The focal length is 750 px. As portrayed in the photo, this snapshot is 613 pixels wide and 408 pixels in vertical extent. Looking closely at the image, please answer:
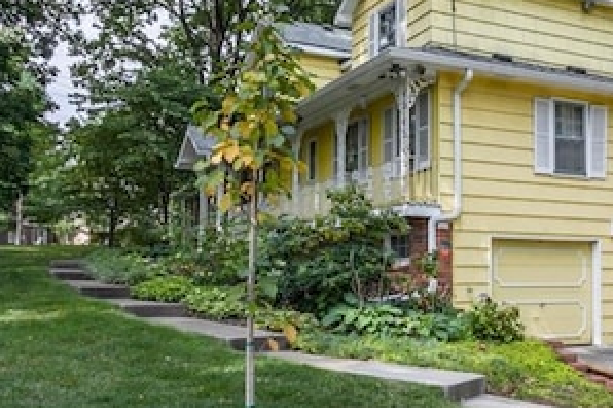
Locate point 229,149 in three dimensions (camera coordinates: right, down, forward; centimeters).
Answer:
(-39, -29, 407)

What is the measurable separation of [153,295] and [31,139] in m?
12.2

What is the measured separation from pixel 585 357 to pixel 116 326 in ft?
20.5

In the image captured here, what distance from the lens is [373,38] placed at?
46.9ft

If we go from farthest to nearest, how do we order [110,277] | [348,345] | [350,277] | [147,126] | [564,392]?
[147,126]
[110,277]
[350,277]
[348,345]
[564,392]

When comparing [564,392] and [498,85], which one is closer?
[564,392]

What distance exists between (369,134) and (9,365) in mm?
8135

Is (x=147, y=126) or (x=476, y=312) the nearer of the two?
(x=476, y=312)

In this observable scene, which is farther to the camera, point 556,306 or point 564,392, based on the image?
point 556,306

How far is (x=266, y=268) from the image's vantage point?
10431 millimetres

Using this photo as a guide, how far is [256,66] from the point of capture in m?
4.21

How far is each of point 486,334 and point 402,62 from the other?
3.93 metres

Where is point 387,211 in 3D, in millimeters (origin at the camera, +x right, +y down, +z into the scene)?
(1176, 98, 10680)

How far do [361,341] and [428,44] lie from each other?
5548 mm

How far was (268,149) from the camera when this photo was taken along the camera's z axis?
4141mm

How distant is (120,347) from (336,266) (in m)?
3.77

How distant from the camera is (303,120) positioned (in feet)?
50.6

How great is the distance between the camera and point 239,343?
7897 millimetres

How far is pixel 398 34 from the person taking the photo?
13163mm

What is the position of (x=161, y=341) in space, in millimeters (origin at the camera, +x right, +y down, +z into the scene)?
(-1383, 1330, 7714)

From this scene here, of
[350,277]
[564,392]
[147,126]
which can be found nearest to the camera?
[564,392]

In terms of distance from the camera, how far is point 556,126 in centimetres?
1157

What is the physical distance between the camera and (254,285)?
4.32 meters
